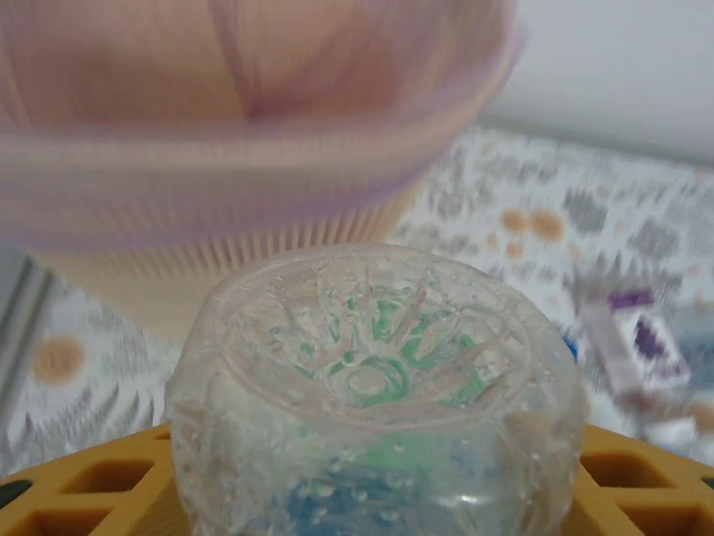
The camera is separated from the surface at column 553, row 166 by 0.538 m.
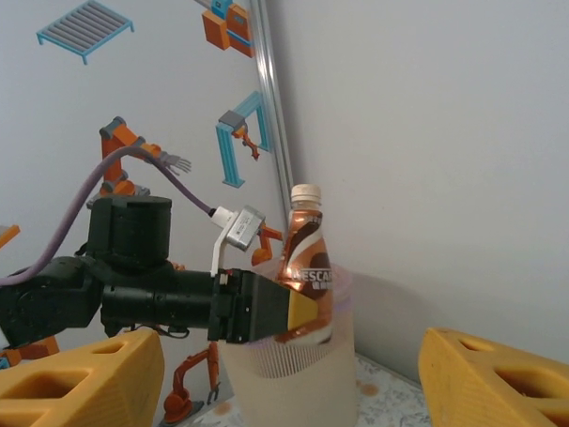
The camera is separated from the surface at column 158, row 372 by 0.093 m.
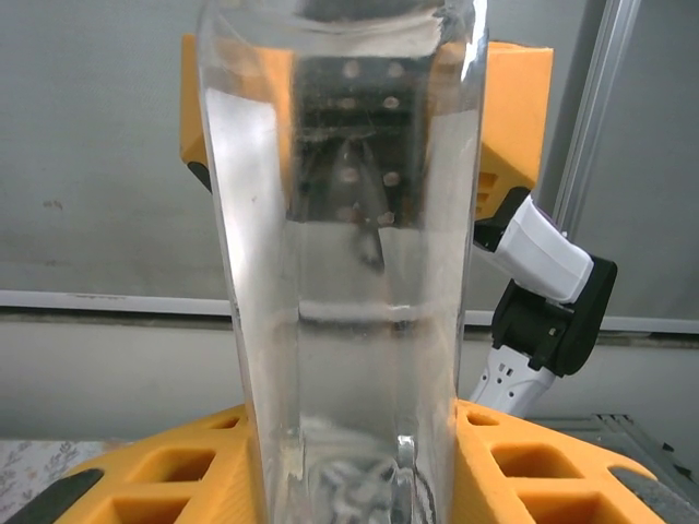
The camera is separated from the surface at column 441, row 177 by 0.066 m.
